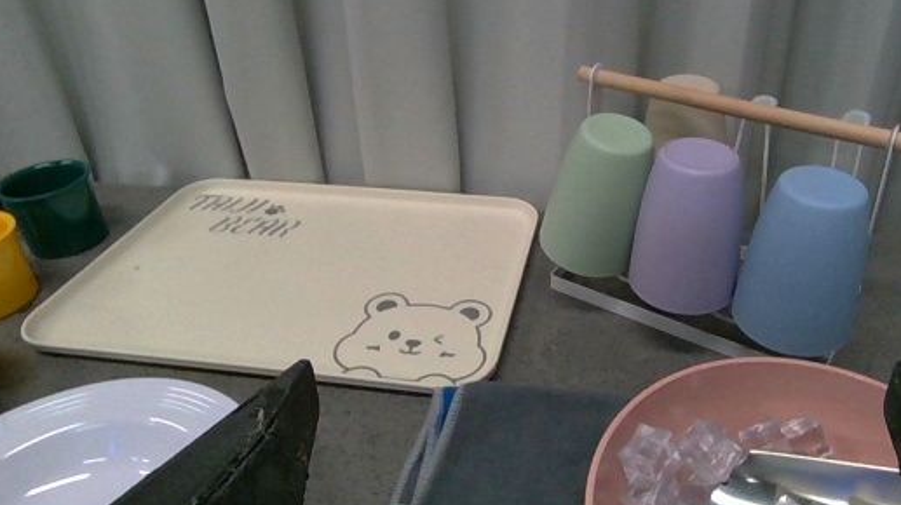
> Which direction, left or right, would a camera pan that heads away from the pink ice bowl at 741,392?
Left.
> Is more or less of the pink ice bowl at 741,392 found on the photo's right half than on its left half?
More.
